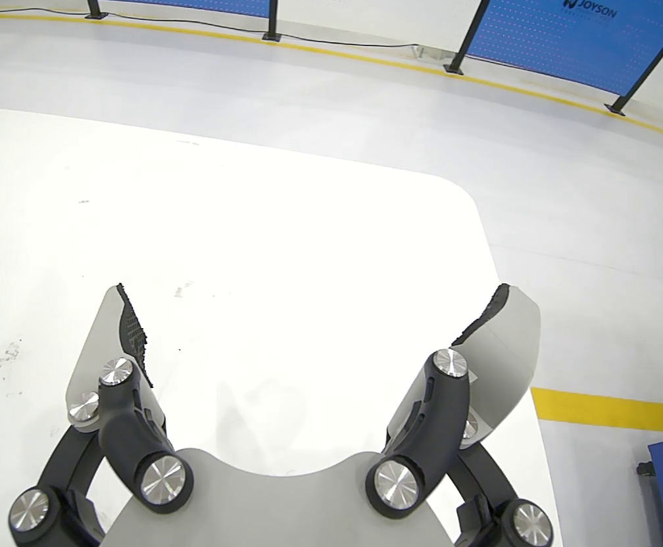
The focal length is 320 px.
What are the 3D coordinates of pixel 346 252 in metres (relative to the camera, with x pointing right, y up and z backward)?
(0.010, 0.018, -0.311)

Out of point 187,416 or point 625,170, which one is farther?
point 625,170

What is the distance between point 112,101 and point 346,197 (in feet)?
5.83

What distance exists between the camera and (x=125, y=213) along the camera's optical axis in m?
0.29

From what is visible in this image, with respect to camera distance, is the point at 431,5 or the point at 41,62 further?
the point at 431,5

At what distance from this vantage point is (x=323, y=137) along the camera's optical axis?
5.156 ft

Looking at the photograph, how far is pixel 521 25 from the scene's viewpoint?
2228 millimetres

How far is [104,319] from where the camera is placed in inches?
3.37

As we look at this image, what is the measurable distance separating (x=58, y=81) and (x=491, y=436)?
2.36 metres

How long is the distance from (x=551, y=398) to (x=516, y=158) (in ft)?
4.43

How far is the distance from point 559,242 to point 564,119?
139.0cm

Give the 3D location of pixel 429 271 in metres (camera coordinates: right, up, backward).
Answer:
(0.090, -0.001, -0.314)

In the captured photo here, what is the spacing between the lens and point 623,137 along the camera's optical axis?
7.731ft

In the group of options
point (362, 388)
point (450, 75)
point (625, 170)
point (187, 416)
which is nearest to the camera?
point (187, 416)

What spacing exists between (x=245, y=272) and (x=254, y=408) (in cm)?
11.6

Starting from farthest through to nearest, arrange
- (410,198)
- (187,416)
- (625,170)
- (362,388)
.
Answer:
(625,170)
(410,198)
(362,388)
(187,416)

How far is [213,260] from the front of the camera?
0.28 metres

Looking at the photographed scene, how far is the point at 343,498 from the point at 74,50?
8.914ft

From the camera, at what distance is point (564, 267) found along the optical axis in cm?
141.9

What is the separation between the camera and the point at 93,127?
0.36 m

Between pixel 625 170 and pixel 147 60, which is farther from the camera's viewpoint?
pixel 625 170

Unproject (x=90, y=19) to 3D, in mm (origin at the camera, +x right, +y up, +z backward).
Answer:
(-1772, 1886, -2000)

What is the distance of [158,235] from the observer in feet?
0.94
